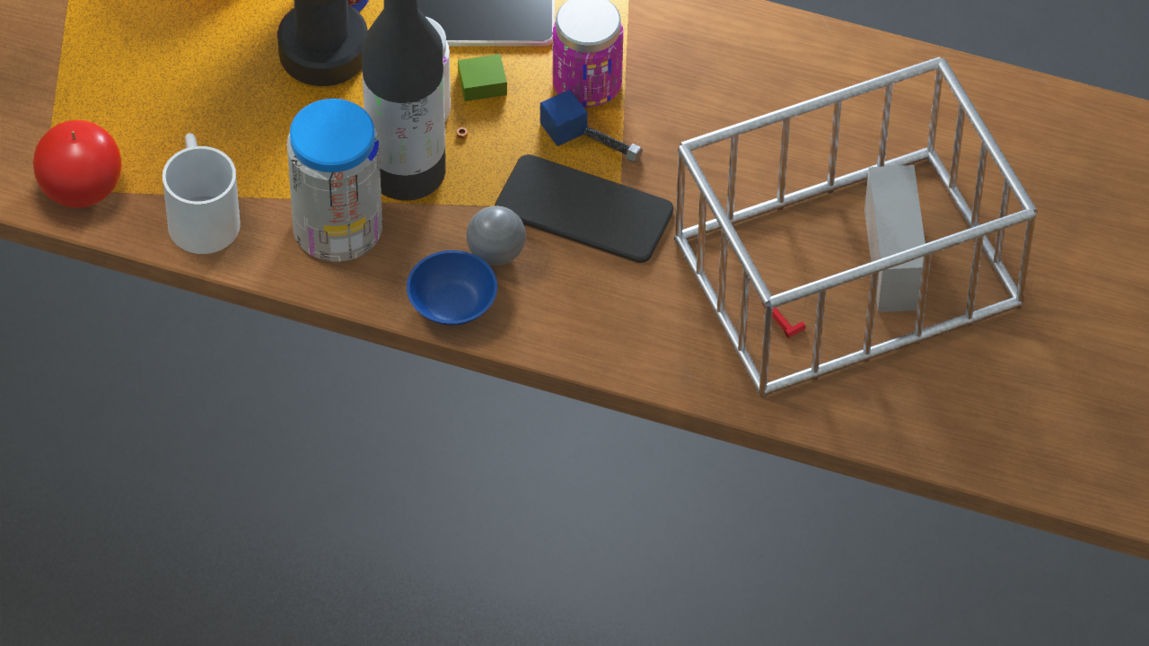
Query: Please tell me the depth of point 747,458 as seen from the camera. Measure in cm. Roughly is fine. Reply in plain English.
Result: Relative to the camera, point 747,458 sits at a depth of 486 centimeters.
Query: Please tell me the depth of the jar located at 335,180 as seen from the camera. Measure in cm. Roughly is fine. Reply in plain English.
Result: Relative to the camera, the jar located at 335,180 sits at a depth of 414 centimeters.
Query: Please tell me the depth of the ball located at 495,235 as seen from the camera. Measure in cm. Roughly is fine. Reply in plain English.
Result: Relative to the camera, the ball located at 495,235 sits at a depth of 420 centimeters.
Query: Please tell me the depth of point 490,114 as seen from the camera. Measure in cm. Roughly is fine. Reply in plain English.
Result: Relative to the camera, point 490,114 sits at a depth of 435 centimeters.
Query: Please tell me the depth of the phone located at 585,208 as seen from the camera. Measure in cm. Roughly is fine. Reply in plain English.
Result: Relative to the camera, the phone located at 585,208 sits at a depth of 428 centimeters.
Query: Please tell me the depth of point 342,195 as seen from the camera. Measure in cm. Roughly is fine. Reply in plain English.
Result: Relative to the camera, point 342,195 sits at a depth of 416 centimeters.
